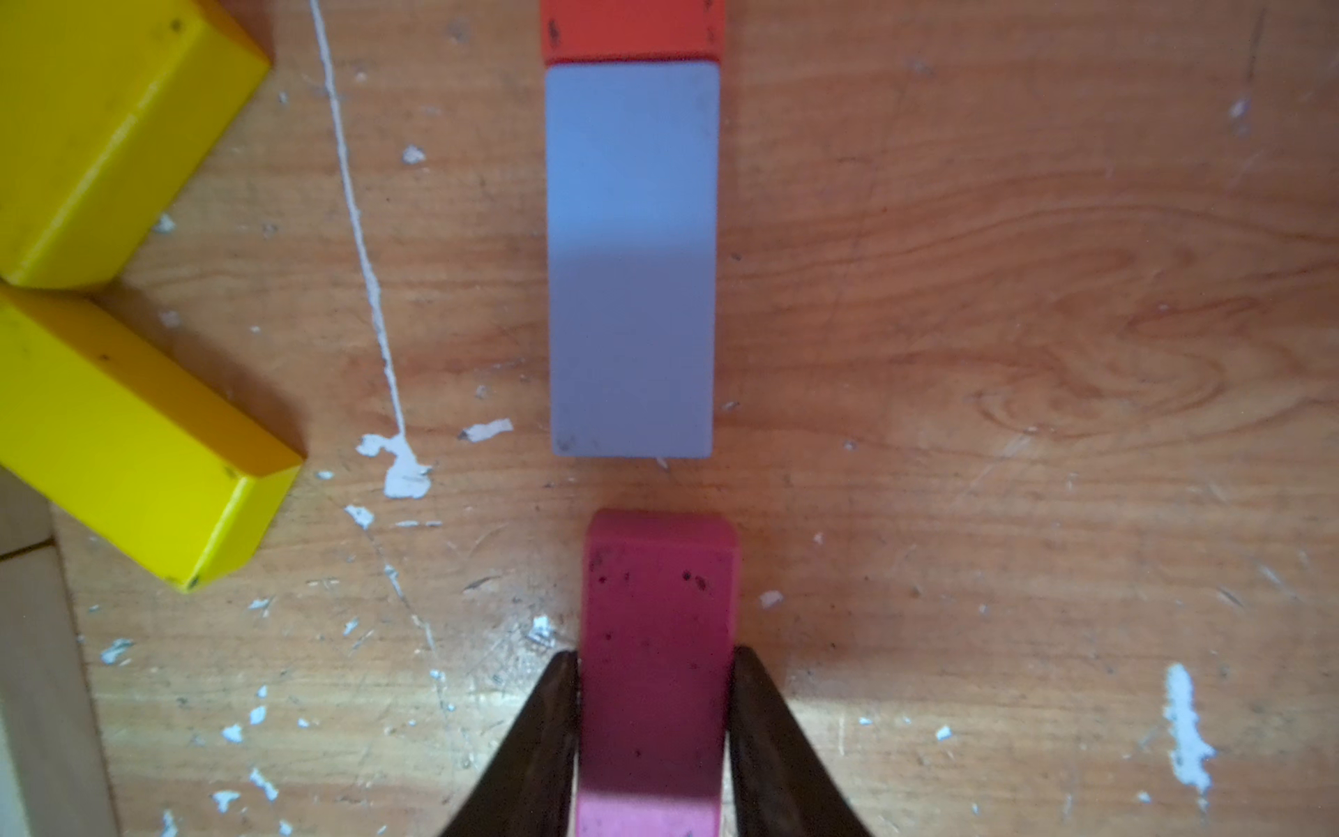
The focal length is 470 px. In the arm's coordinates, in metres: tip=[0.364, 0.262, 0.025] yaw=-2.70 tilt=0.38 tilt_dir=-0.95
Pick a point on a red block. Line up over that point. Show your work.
Red block: at (662, 562)
Spot straight below the gripper: (658, 675)
Offset right in the image ≈ 0.001 m
Offset up in the image ≈ 0.025 m
Image right, in the arm's axes = (cos(yaw), sin(yaw)) = (cos(-2.70), sin(-2.70)) = (-0.904, -0.427)
Image up, in the arm's axes = (-sin(yaw), cos(yaw)) = (0.427, -0.904)
Move = offset right * image right + offset up * image up = 0.001 * (-0.904, -0.427) + 0.025 * (0.427, -0.904) = (0.010, -0.023) m
New position = tip + move = (0.364, 0.262) + (0.010, -0.023) = (0.374, 0.239) m
Length of the move = sqrt(0.010^2 + (-0.023)^2) = 0.025 m
Lined up before the move (within 0.02 m)? 0.025 >= 0.02, so no
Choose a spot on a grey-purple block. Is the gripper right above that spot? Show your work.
Grey-purple block: at (630, 117)
Spot straight below the gripper: (658, 675)
Offset right in the image ≈ -0.005 m
Offset up in the image ≈ 0.097 m
Image right, in the arm's axes = (cos(yaw), sin(yaw)) = (cos(-2.70), sin(-2.70)) = (-0.904, -0.427)
Image up, in the arm's axes = (-sin(yaw), cos(yaw)) = (0.427, -0.904)
Move = offset right * image right + offset up * image up = -0.005 * (-0.904, -0.427) + 0.097 * (0.427, -0.904) = (0.046, -0.086) m
New position = tip + move = (0.364, 0.262) + (0.046, -0.086) = (0.410, 0.176) m
Length of the move = sqrt(0.046^2 + (-0.086)^2) = 0.098 m
Lined up (within 0.02 m)? 0.098 >= 0.02, so no
